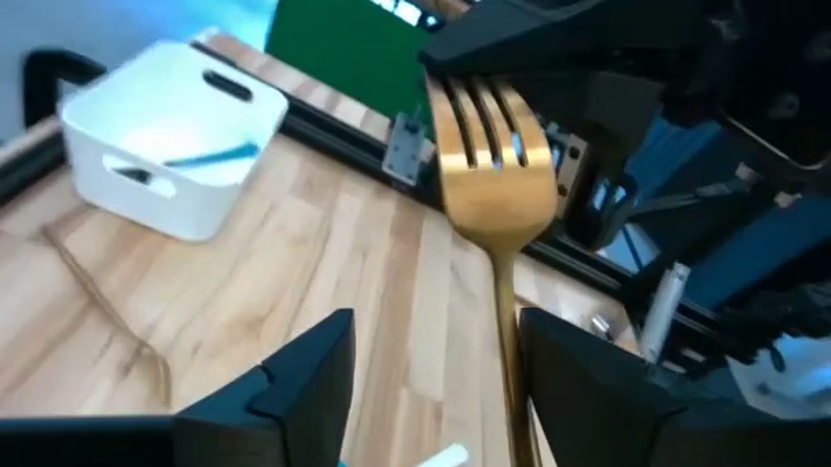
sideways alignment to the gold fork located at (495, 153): Right: 0.5 inches
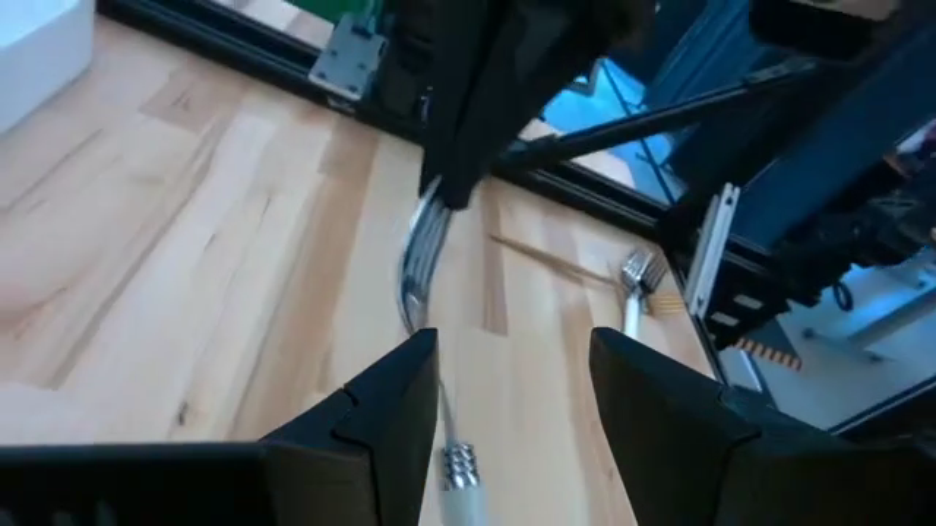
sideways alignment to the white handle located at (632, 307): Right: 5.6 inches
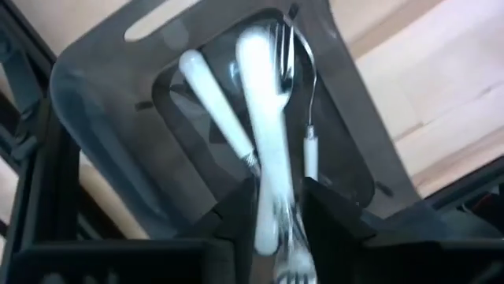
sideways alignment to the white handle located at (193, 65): Left: 2.1 inches
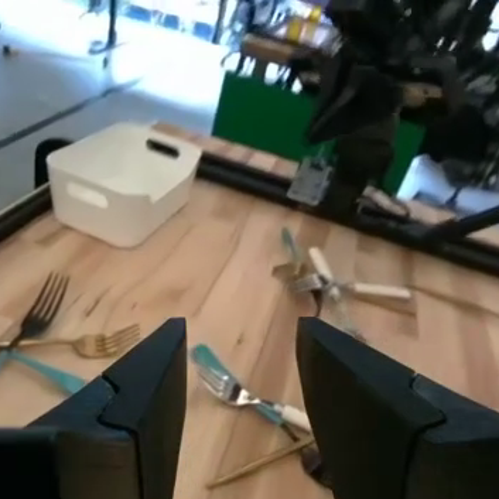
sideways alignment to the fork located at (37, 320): Left: 6.7 inches
